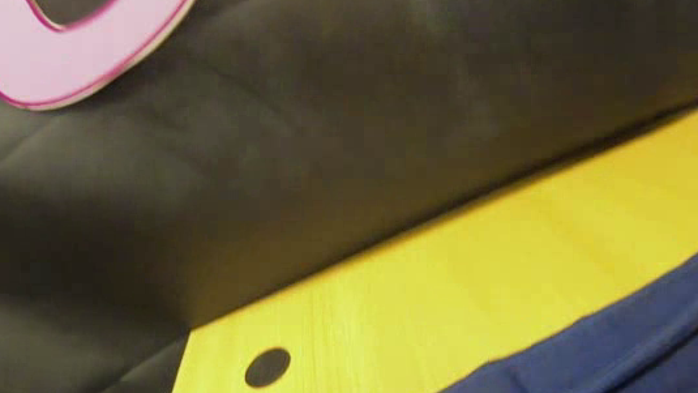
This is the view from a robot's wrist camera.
> Distance from the point at (469, 15) to the point at (377, 131) (meters)? A rough figure will do.
Estimated: 0.18m.
> How far off is the point at (452, 248) from the point at (174, 22) (meters)? A rough figure will do.
Roughly 0.39m in a straight line.
> Determine the distance from the point at (459, 144) to the point at (445, 350). I need it in meters. A rough figure will do.
They're about 0.26m apart.
> What's the distance from my viewpoint to the point at (469, 15) (meters)? A rough figure will do.
0.39m.
> Camera-to-point at (445, 350) range (meters)? A rough figure will do.
Close to 0.31m.
> From where this photo was taken, how far away is the point at (452, 248) (meters)? A rough figure will do.
Around 0.45m.
> Say the depth of the point at (459, 144). I need it in meters. A rough figure will do.
0.46m, roughly.
> What is the distance between the camera and the point at (174, 22) (meters)? A rough figure will do.
The point at (174, 22) sits about 0.34m away.
